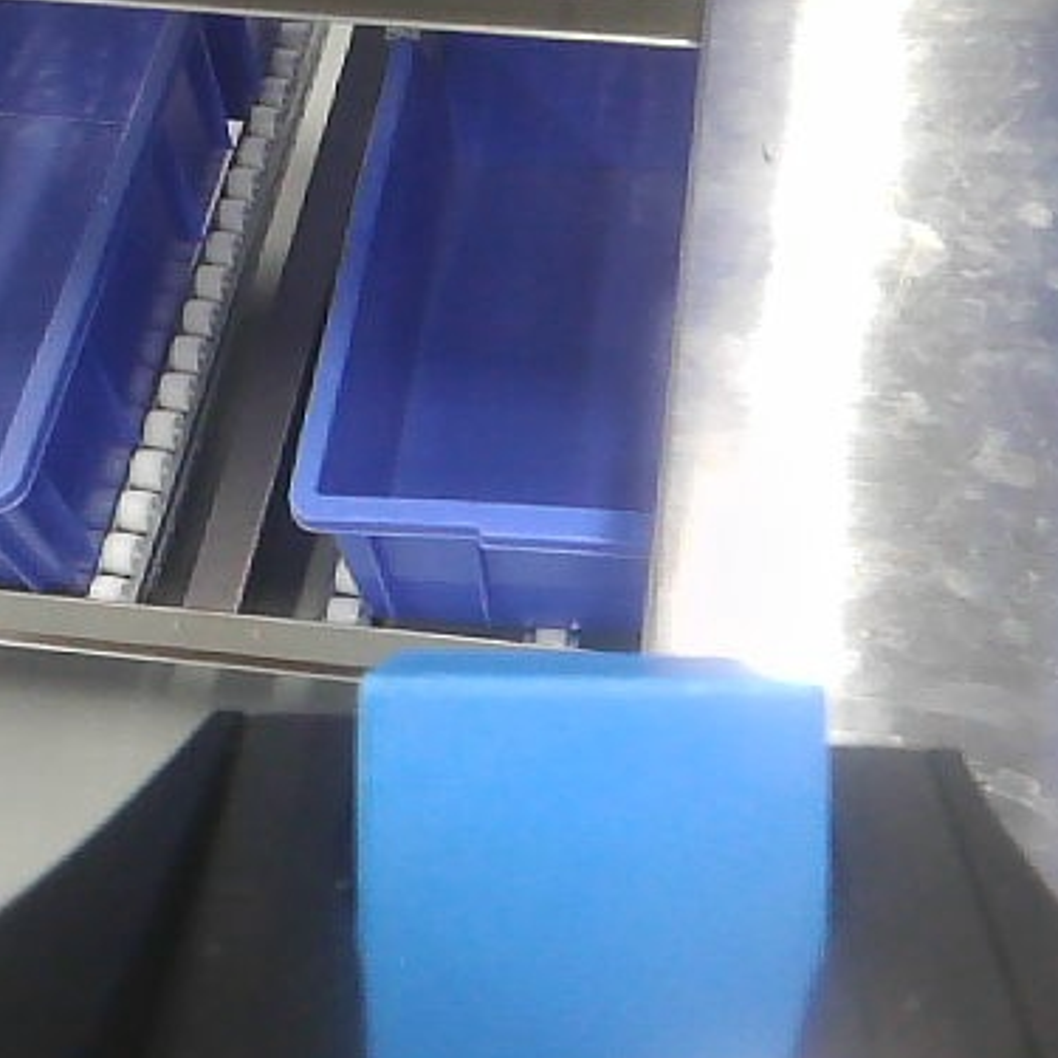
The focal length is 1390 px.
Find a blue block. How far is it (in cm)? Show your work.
Location: (599, 907)
Opposite edges: (356, 907), (828, 907)
Size in the image = 828 − 356 = 472 px
Actual size ≈ 3.2 cm
Depth = focal length × actual size / size in the image = 1390 × 3.2 / 472 = 9.4 cm
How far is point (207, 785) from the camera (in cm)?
10.5
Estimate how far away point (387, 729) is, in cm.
9.5
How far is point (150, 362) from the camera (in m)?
0.98
